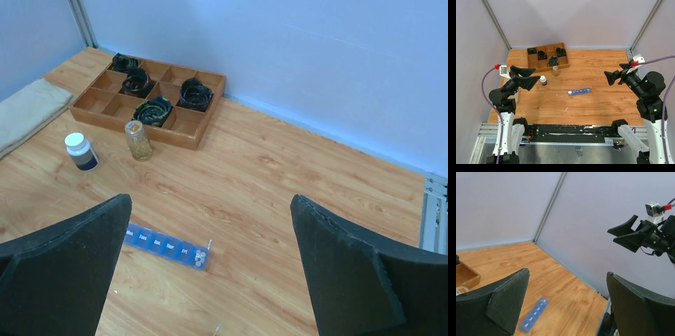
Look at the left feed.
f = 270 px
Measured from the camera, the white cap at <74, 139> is 576 mm away.
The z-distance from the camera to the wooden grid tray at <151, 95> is 737 mm.
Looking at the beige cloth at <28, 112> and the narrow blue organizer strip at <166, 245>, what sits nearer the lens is the narrow blue organizer strip.
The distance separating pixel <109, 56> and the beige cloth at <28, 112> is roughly 336 mm.
